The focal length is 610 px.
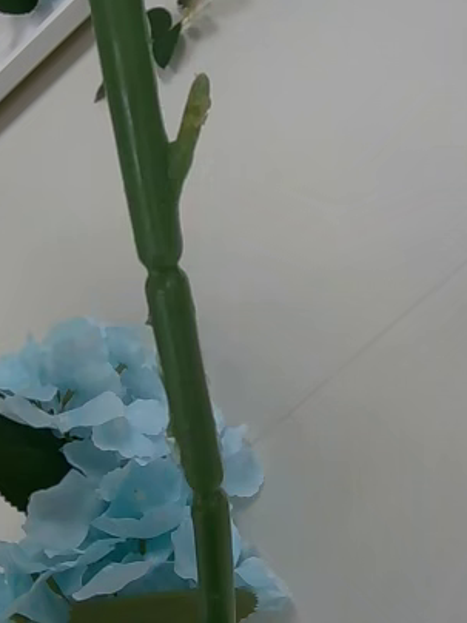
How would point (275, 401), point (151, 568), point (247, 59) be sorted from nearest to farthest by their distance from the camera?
1. point (151, 568)
2. point (275, 401)
3. point (247, 59)

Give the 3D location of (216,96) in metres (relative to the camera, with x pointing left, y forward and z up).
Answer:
(0.015, 0.525, 0.178)

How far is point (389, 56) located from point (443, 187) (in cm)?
13.0

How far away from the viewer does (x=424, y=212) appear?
1.250 ft

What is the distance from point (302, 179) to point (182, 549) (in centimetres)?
27.1

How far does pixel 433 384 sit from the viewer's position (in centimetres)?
32.5

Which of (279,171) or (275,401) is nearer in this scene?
(275,401)

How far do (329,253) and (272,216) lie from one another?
0.058 metres

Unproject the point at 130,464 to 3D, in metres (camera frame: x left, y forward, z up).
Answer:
(0.049, 0.280, -0.073)

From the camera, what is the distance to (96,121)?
0.588 m

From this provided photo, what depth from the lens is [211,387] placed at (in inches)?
15.19

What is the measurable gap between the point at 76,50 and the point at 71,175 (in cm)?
18.5

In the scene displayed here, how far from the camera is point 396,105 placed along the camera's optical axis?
432 mm

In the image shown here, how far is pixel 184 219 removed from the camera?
0.469 metres

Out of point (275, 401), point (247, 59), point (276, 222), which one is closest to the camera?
point (275, 401)

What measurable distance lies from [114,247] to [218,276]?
110 mm

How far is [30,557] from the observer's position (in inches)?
10.57

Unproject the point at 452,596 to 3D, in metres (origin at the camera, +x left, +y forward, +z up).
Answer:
(-0.102, 0.272, -0.132)

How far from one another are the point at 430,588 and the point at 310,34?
0.420 m

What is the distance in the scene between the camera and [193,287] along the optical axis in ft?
1.423

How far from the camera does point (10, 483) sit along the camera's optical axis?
260mm

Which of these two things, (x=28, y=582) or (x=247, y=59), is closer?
(x=28, y=582)
